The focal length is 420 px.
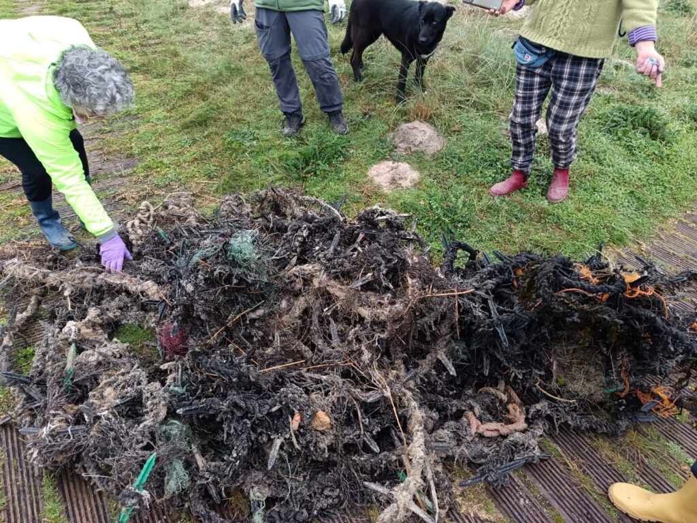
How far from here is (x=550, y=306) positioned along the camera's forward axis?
6.23ft

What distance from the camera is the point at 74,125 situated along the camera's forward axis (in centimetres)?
225

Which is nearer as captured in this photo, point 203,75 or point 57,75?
point 57,75

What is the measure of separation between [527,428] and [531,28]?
237cm

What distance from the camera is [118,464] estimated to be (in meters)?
1.69

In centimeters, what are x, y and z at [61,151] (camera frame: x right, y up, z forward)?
(-147, 56, 216)

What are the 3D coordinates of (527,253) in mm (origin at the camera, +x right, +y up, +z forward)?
(957, 42, 2260)

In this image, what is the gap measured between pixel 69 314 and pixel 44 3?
716cm

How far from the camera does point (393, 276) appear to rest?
2.18 m

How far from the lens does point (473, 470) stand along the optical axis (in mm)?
1892

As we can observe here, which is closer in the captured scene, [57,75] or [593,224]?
[57,75]

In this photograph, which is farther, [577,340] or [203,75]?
[203,75]

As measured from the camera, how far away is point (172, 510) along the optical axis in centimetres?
174

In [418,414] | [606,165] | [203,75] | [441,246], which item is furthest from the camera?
[203,75]

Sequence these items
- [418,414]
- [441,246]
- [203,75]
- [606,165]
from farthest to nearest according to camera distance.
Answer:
1. [203,75]
2. [606,165]
3. [441,246]
4. [418,414]

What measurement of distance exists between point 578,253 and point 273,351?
2.30m

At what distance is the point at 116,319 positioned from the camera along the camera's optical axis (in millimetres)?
2330

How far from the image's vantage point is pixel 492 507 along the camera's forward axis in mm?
1802

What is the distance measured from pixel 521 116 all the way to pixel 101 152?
12.1 ft

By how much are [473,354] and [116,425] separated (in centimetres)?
166

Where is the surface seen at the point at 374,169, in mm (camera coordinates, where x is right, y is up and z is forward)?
(232, 817, 3736)

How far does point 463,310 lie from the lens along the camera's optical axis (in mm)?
2084

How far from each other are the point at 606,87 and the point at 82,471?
5.76 meters
